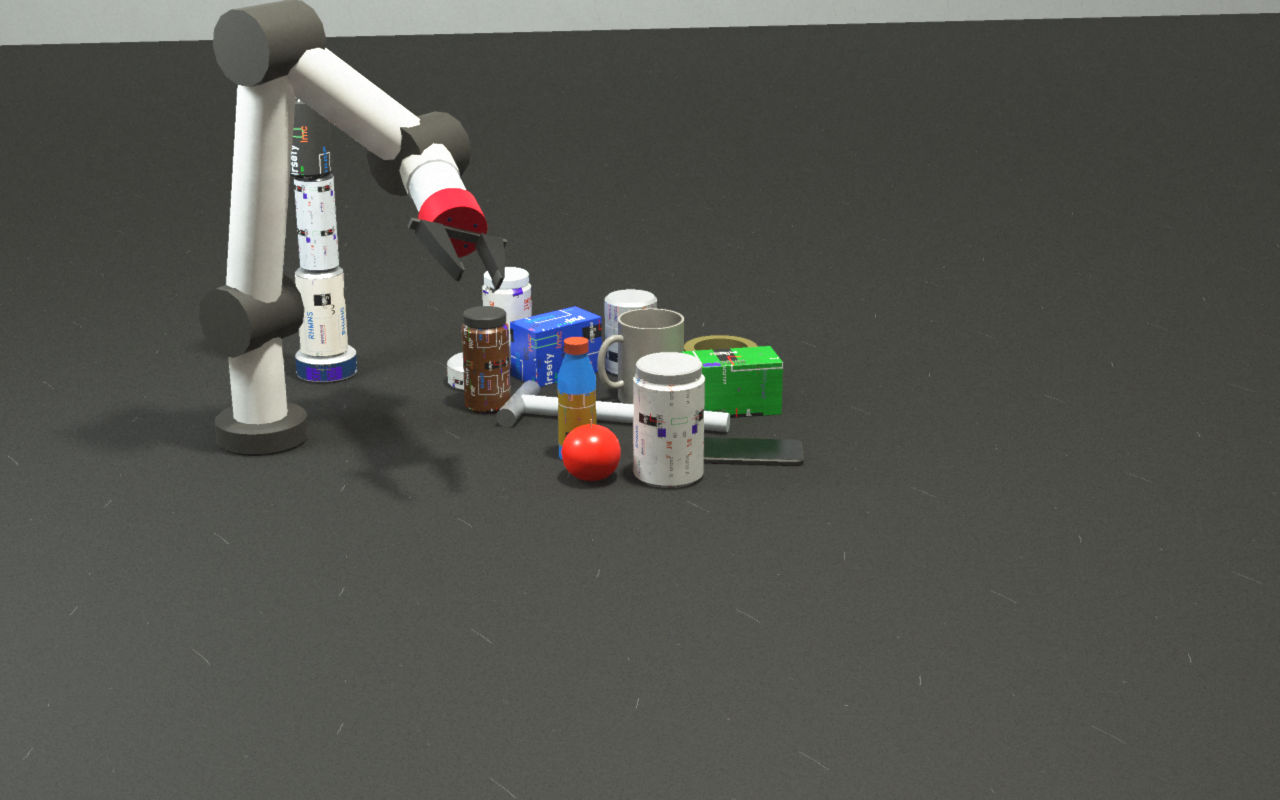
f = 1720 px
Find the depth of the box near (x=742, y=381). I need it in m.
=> 2.28
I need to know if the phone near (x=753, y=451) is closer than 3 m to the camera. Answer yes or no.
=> yes
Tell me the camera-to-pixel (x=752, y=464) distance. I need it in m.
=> 2.14
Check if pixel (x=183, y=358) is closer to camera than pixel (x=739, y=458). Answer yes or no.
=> no
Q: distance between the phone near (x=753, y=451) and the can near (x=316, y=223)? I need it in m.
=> 0.69
